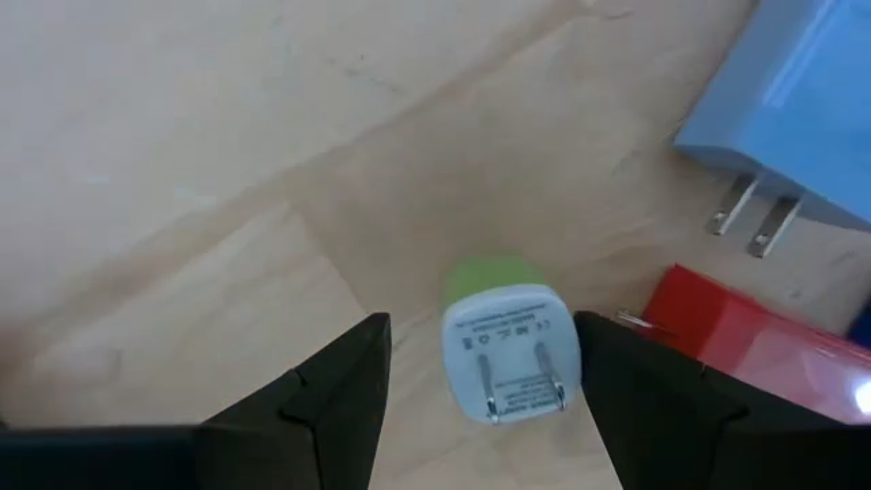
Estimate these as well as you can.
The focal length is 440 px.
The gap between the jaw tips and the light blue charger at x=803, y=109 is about 8.7 cm.
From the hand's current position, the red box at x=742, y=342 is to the right.
